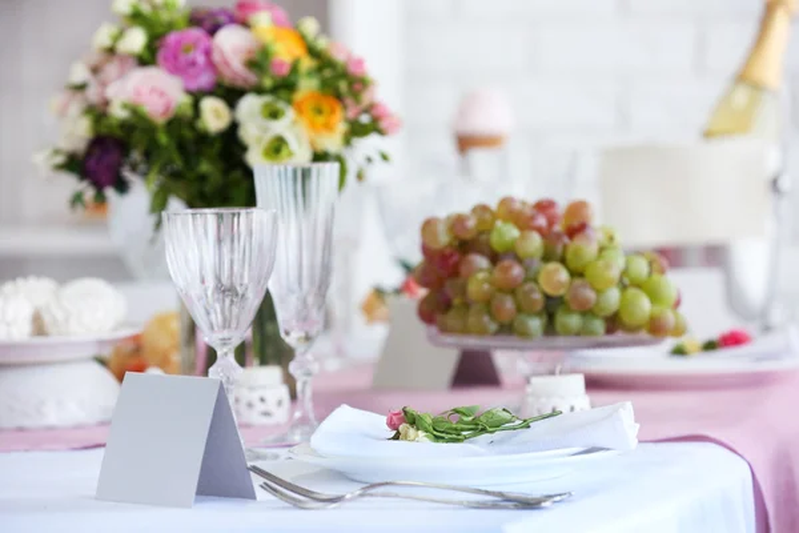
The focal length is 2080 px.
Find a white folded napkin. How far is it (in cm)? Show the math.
Location: (534, 437)
Edge pixels: (310, 440), (635, 432)
Apparent size = √((635 − 310)² + (440 − 432)²) = 325 px
Physical size ≈ 22.0 cm
Depth = focal length × physical size ÷ apparent size = 2080 × 22.0 ÷ 325 = 140.8 cm
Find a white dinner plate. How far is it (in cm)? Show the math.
Location: (457, 465)
Edge pixels: (294, 457), (617, 452)
Apparent size = √((617 − 294)² + (457 − 452)²) = 323 px
Physical size ≈ 21.3 cm
Depth = focal length × physical size ÷ apparent size = 2080 × 21.3 ÷ 323 = 137.2 cm
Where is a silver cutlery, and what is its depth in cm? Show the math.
Location: (416, 484)
Edge pixels: (251, 471), (570, 495)
Apparent size = √((570 − 251)² + (495 − 471)²) = 320 px
Physical size ≈ 20.4 cm
Depth = focal length × physical size ÷ apparent size = 2080 × 20.4 ÷ 320 = 132.6 cm
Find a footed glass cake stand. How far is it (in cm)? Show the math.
Location: (524, 352)
Edge pixels: (433, 344), (662, 341)
Apparent size = √((662 − 433)² + (344 − 341)²) = 229 px
Physical size ≈ 20.0 cm
Depth = focal length × physical size ÷ apparent size = 2080 × 20.0 ÷ 229 = 181.7 cm
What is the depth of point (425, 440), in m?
1.419
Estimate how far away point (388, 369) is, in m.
2.075
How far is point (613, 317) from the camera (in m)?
1.817
